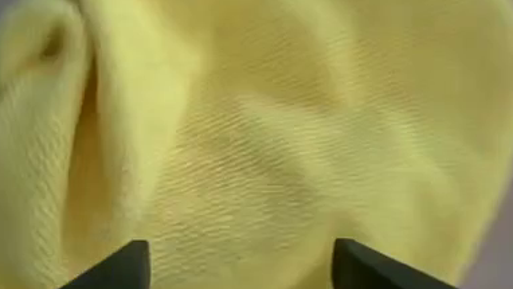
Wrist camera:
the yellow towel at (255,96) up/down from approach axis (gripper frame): 3 centimeters up
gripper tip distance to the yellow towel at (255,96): 7 centimeters
